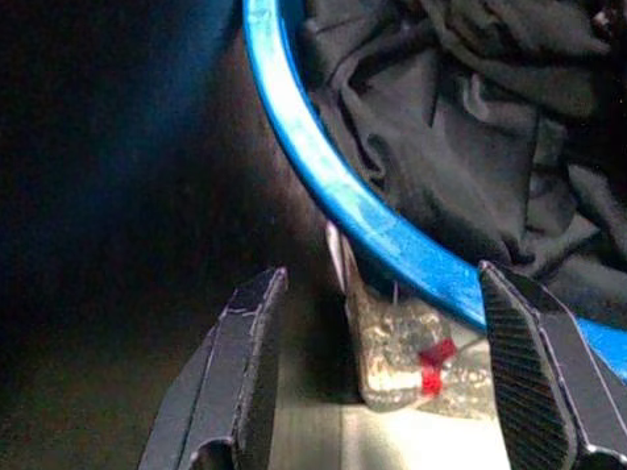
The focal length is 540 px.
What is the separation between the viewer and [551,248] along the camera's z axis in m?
0.198

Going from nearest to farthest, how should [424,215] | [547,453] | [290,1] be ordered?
[547,453] → [424,215] → [290,1]

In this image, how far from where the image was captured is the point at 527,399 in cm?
8.3

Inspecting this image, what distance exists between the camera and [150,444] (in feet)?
0.229

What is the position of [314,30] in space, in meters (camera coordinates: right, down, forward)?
(0.000, -0.086, 0.225)

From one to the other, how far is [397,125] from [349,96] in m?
0.022

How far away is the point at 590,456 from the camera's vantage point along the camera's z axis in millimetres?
66

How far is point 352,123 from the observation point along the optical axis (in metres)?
0.205

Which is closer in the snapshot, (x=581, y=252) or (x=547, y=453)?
(x=547, y=453)

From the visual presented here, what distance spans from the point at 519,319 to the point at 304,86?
0.506 feet

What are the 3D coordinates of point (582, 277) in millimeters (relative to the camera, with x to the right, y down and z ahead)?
(100, 16, 199)

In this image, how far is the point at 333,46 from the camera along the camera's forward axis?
22.1 cm

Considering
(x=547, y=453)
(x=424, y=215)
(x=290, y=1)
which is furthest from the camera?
(x=290, y=1)

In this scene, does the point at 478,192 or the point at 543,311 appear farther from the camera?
the point at 478,192

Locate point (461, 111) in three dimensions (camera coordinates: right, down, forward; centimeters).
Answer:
(5.9, -5.0, 21.4)

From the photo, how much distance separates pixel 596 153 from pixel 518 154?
0.039 m

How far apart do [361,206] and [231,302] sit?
88 millimetres

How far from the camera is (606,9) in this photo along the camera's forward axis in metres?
0.196

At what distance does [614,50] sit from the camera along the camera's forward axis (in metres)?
0.199

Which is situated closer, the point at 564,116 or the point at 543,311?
the point at 543,311

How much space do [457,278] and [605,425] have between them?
3.69 inches

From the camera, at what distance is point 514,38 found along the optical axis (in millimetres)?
208
